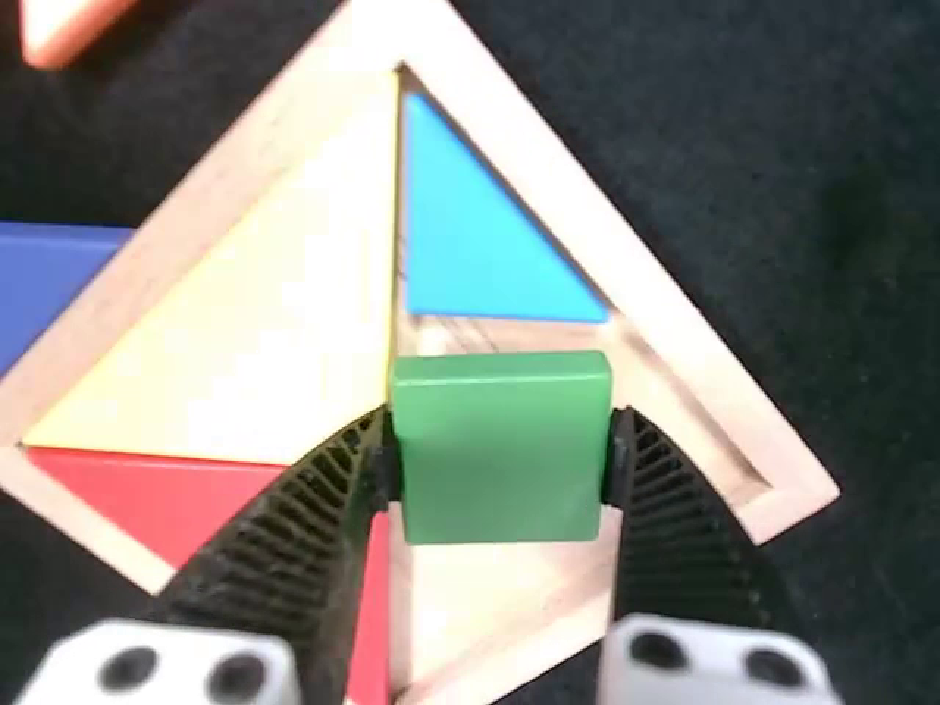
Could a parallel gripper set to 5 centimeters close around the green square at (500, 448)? yes
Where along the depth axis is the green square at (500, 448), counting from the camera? ~11.7 centimeters
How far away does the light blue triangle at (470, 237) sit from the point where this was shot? ~11.3 centimeters
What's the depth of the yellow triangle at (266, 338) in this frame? ~11.9 centimeters
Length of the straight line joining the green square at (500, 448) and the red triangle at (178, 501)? ~6.6 centimeters
